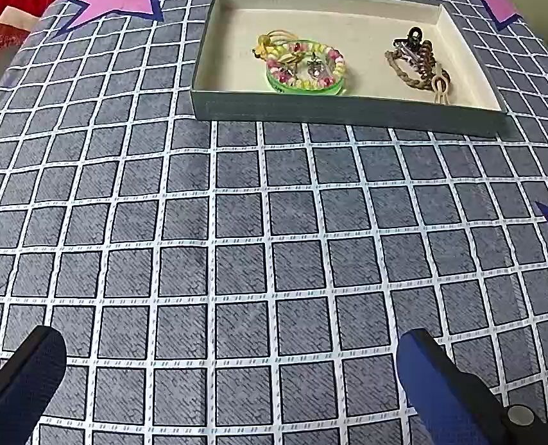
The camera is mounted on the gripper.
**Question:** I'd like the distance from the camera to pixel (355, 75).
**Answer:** 14.7 inches

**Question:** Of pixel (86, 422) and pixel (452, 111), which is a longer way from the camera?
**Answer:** Pixel (452, 111)

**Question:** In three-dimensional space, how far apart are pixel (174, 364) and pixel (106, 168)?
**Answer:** 6.9 inches

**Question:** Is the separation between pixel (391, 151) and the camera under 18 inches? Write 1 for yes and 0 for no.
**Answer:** 1

